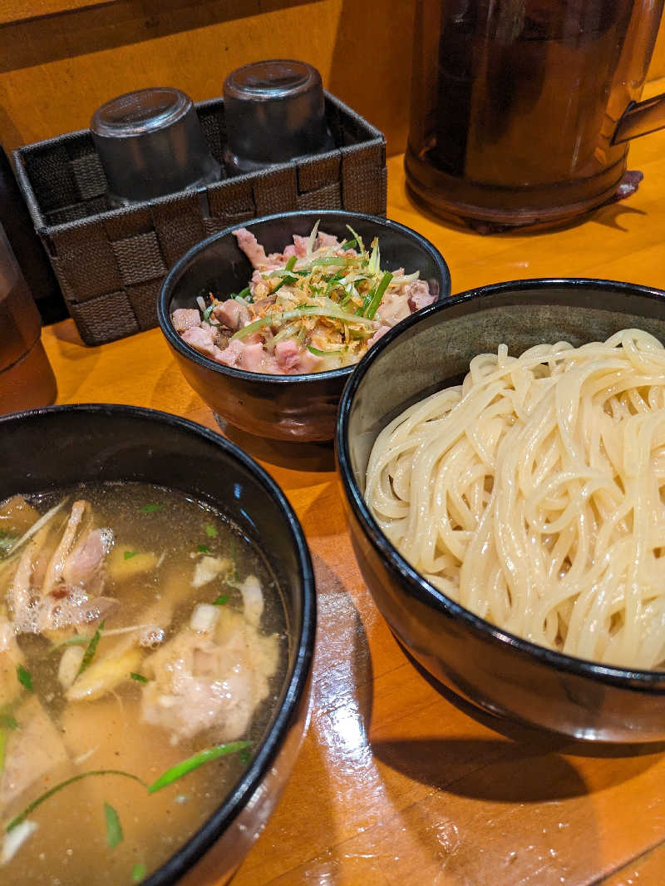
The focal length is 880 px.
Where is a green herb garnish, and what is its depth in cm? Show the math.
Position in the image: (65, 785)
Opposite edges: (6, 826), (130, 773)
Size in pixels = √((130 - 6)² + (826 - 773)²) = 135 px
Actual size ≈ 4.4 cm
Depth = focal length × actual size / size in pixels = 880 × 4.4 / 135 = 28.7 cm
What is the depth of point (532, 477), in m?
0.340
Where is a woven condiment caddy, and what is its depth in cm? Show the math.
Position in the image: (175, 223)
Opposite edges: (48, 249), (382, 154)
Size in pixels = √((382 - 48)² + (249 - 154)²) = 347 px
Actual size ≈ 20.1 cm
Depth = focal length × actual size / size in pixels = 880 × 20.1 / 347 = 51.0 cm
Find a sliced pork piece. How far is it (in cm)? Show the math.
Position in the image: (211, 678)
Opposite edges: (149, 722), (274, 637)
Size in pixels = √((274 - 149)² + (722 - 637)²) = 151 px
Actual size ≈ 5.3 cm
Depth = focal length × actual size / size in pixels = 880 × 5.3 / 151 = 30.9 cm
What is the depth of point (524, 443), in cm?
34.5
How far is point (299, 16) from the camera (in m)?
0.570
